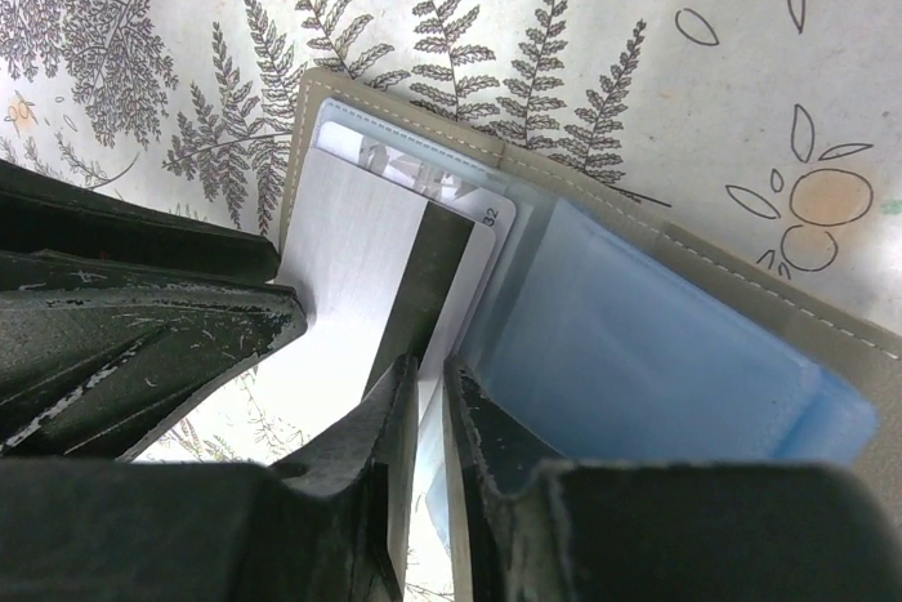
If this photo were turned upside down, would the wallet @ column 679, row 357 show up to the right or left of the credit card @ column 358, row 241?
left

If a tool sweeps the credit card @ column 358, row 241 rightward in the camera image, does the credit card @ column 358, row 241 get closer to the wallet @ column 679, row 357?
yes

